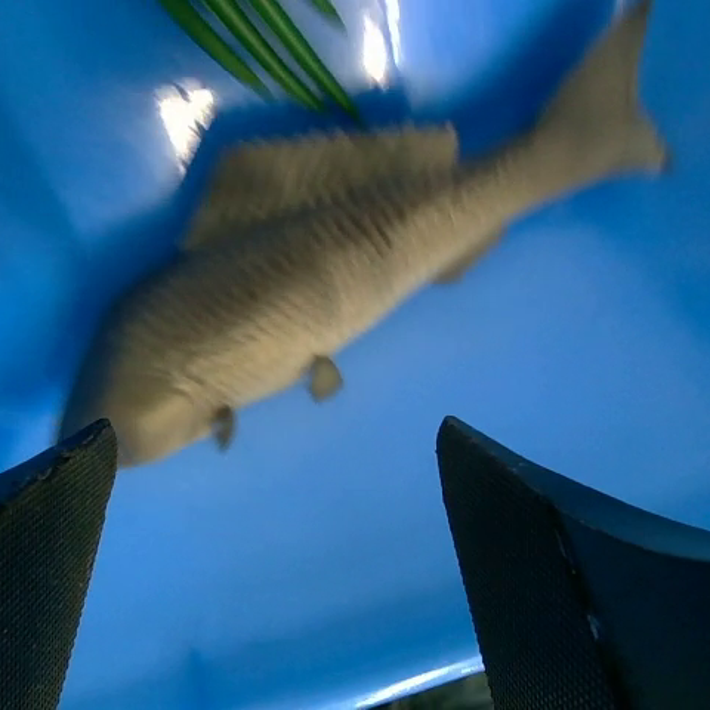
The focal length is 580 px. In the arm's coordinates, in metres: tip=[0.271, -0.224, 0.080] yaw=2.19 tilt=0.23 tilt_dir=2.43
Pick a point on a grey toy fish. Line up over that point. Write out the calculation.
Grey toy fish: pixel (317, 230)
Going straight down, the gripper lands at: (254, 341)
Offset right in the picture ≈ 0.021 m
Offset up in the picture ≈ 0.026 m
Picture right, in the arm's axes = (cos(yaw), sin(yaw)) = (cos(2.19), sin(2.19)) = (-0.580, 0.814)
Picture up, in the arm's axes = (-sin(yaw), cos(yaw)) = (-0.814, -0.580)
Move = offset right × picture right + offset up × picture up = 0.021 × (-0.580, 0.814) + 0.026 × (-0.814, -0.580) = (-0.033, 0.002) m
New position = tip + move = (0.271, -0.224) + (-0.033, 0.002) = (0.238, -0.222) m
Length of the move = √((-0.033)² + 0.002²) = 0.033 m
Lined up already (within 0.02 m)? 0.033 ≥ 0.02, so no
